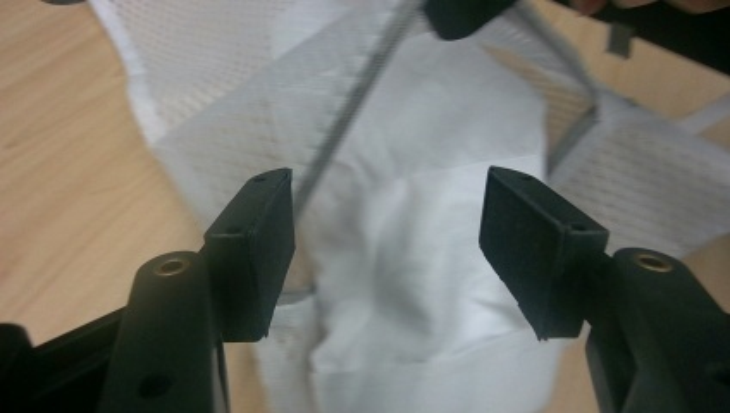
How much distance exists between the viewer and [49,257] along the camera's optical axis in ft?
0.623

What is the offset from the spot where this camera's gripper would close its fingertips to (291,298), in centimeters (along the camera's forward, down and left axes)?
(8.2, 5.1, 4.2)

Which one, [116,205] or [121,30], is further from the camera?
[121,30]

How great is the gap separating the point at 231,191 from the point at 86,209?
0.257ft

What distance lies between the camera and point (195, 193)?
0.702 feet

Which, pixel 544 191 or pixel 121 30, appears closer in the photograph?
pixel 544 191

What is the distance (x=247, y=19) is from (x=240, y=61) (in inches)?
1.79

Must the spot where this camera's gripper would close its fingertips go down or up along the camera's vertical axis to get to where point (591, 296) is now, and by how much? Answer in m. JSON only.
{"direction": "down", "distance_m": 0.022}

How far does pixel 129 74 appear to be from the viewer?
0.832ft

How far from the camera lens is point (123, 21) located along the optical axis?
0.909 feet

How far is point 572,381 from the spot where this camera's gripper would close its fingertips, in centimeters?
16.0

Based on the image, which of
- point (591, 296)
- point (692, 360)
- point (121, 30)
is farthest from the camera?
point (121, 30)

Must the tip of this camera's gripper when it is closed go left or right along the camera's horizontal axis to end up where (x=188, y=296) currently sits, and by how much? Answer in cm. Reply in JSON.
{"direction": "left", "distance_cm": 3.6}

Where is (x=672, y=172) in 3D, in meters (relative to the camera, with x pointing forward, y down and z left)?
(0.219, -0.020, -0.182)

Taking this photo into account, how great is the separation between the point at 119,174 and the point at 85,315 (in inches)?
3.20

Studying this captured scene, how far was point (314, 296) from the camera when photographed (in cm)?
19.0

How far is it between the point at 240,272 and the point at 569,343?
0.189m

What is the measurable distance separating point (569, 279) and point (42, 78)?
0.320m

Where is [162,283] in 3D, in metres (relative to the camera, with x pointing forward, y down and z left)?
(0.070, 0.014, 0.038)

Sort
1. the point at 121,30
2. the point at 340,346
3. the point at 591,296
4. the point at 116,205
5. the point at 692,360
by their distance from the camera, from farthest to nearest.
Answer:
1. the point at 121,30
2. the point at 116,205
3. the point at 340,346
4. the point at 591,296
5. the point at 692,360

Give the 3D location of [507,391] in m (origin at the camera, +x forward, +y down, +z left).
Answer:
(0.179, 0.089, -0.068)

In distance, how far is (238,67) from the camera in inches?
10.28

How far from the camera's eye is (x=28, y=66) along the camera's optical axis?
247 millimetres

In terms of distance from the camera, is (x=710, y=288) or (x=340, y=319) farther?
(x=710, y=288)

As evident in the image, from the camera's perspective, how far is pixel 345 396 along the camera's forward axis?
0.170 metres

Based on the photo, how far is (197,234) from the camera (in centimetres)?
20.4

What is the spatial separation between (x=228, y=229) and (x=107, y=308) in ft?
0.490
